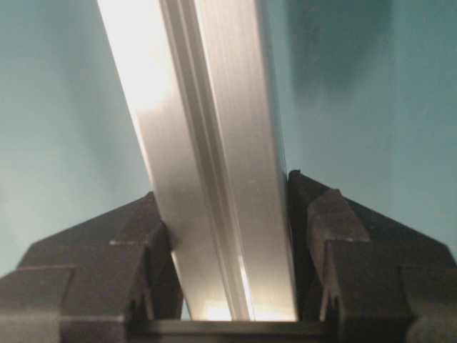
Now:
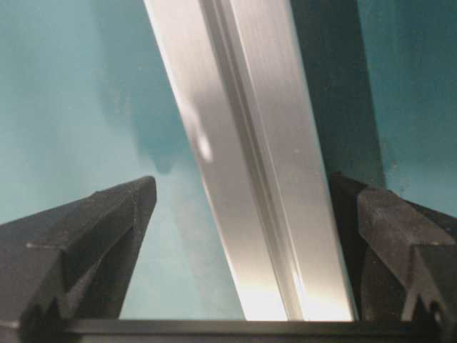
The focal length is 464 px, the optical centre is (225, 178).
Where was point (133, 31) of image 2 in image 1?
out of view
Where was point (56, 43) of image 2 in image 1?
out of view
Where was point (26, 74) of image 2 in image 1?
out of view
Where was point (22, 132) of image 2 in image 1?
out of view
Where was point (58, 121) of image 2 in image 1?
out of view
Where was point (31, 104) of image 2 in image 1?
out of view
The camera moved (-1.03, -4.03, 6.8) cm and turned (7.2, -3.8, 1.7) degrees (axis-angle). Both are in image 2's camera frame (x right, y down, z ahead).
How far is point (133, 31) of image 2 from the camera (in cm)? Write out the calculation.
Same point in image 1: out of view, so can't triangulate
Estimated depth: about 15.3 cm
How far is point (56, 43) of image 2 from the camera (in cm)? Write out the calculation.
Same point in image 1: out of view, so can't triangulate
Estimated depth: about 15.9 cm
